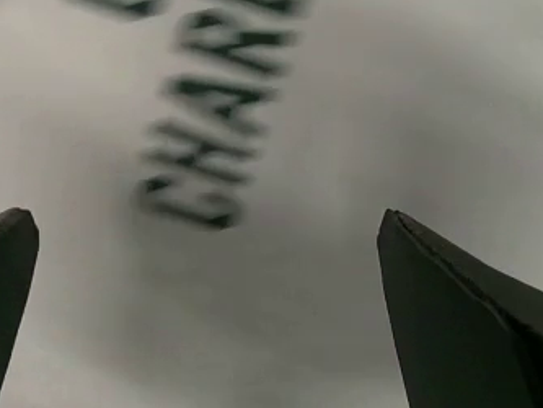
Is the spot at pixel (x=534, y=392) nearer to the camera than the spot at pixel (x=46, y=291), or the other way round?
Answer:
the spot at pixel (x=534, y=392)
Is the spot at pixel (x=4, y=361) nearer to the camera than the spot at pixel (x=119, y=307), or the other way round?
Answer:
the spot at pixel (x=4, y=361)
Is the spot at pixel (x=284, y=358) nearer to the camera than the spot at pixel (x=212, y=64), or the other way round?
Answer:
the spot at pixel (x=212, y=64)
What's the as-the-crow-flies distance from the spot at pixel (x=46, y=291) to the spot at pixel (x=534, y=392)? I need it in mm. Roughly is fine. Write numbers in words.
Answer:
one hundred seventy-seven millimetres
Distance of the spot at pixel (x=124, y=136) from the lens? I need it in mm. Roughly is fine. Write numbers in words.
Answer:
one hundred ninety-one millimetres
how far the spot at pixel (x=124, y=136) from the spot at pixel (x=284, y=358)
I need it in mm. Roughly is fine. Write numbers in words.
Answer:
eighty-eight millimetres
